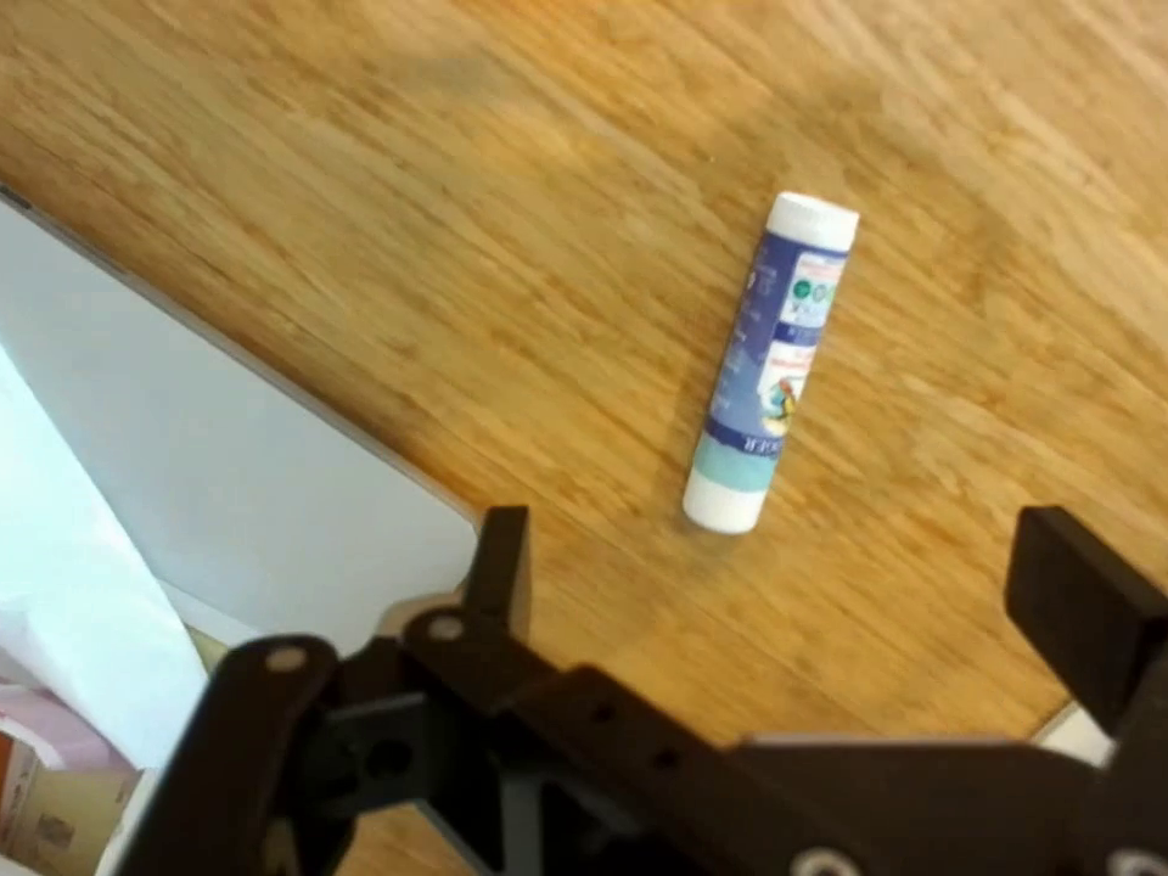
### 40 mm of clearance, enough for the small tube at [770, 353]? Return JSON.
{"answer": true}

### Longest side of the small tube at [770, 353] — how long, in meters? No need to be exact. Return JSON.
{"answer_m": 0.10}

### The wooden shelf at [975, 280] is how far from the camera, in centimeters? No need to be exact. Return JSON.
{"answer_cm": 25}

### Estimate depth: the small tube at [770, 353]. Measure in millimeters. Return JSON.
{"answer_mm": 250}

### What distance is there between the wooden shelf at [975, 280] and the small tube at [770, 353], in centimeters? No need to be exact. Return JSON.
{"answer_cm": 6}

